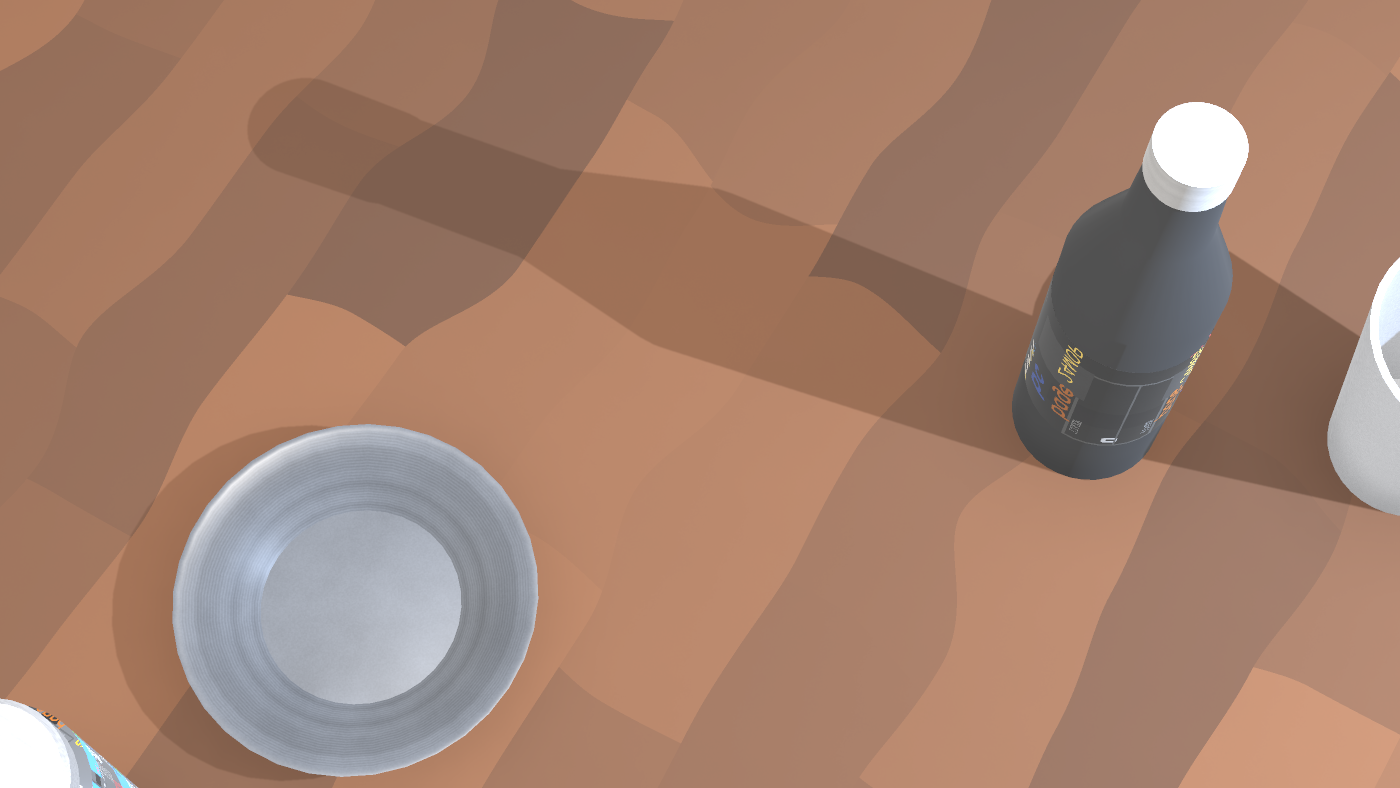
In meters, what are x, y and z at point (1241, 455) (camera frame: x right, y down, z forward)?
(0.218, 0.025, 0.913)

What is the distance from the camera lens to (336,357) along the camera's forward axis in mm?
930

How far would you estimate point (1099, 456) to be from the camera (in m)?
0.88

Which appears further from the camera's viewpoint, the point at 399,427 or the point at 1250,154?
the point at 1250,154

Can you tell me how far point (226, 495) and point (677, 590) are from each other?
181 mm

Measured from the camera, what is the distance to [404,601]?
88.8cm

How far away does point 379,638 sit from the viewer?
882 mm

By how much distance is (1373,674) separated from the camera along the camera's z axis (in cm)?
88.0

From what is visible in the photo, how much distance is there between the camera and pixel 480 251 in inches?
37.30

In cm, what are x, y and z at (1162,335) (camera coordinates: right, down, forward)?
(15.9, -2.0, 77.6)

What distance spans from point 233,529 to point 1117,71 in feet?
1.38

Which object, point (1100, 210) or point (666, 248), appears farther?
point (666, 248)

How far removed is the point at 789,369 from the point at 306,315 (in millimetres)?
201

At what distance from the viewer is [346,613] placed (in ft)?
2.91

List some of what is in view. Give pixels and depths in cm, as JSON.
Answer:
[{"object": "plate", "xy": [355, 600], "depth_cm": 88.8}]

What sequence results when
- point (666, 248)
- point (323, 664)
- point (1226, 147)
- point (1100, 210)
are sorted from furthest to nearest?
point (666, 248)
point (323, 664)
point (1100, 210)
point (1226, 147)

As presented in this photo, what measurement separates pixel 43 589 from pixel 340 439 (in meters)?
0.13

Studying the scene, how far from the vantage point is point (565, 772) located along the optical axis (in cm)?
86.7
